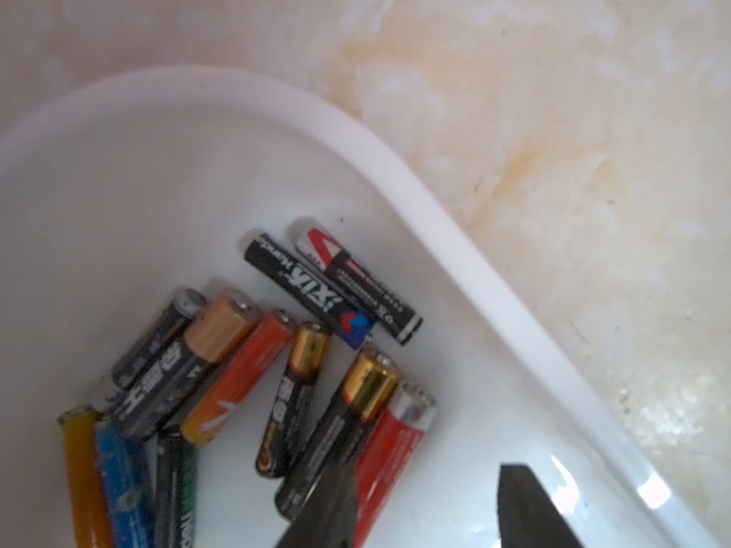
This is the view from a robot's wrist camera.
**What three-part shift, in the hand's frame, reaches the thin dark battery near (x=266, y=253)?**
Left by 45 mm / up by 35 mm / forward by 43 mm

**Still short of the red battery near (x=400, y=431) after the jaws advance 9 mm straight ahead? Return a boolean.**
True

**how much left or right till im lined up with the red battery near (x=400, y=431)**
Left by 6 mm

